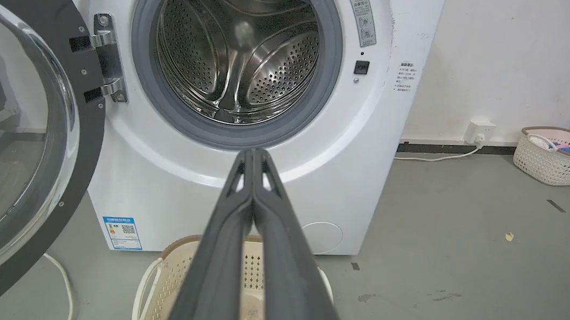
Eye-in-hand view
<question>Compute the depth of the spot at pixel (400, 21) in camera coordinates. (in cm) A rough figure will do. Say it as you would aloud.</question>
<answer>thirty-eight centimetres</answer>
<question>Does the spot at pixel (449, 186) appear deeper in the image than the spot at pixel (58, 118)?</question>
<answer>yes</answer>
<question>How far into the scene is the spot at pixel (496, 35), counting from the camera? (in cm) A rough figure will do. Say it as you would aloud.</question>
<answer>ninety-three centimetres</answer>
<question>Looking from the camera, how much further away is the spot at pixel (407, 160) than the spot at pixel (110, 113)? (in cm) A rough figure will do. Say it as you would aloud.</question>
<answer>sixty-nine centimetres</answer>
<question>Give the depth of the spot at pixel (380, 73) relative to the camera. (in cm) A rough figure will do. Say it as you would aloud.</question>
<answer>forty-four centimetres</answer>
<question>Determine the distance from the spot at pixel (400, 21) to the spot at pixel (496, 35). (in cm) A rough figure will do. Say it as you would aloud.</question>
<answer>eighty-three centimetres</answer>
